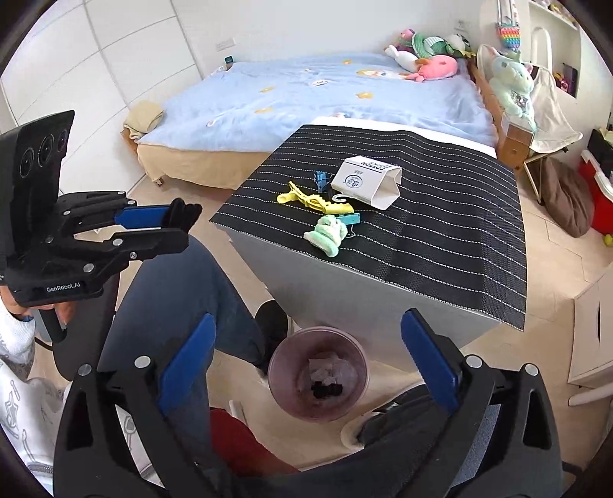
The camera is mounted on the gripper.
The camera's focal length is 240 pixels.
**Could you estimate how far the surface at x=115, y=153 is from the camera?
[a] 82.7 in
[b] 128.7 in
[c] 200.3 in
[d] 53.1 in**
d

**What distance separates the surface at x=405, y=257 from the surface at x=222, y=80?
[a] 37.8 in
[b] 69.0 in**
b

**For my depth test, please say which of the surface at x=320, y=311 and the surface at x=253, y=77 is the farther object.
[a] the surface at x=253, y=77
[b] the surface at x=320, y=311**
a

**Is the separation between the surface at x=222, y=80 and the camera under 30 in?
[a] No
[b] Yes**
a

